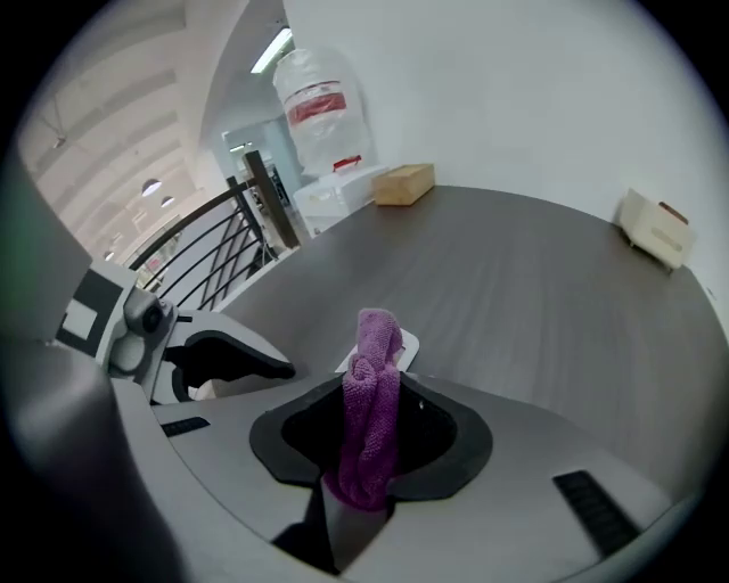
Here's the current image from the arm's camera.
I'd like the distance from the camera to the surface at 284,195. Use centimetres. 345.3 centimetres.
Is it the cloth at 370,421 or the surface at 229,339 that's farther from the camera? The surface at 229,339 is further.
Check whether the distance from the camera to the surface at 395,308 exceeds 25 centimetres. no
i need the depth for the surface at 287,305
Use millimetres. I'd say 248 millimetres.
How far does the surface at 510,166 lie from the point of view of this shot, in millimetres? Around 352 millimetres.
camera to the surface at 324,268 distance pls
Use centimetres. Roughly 29.8 centimetres.
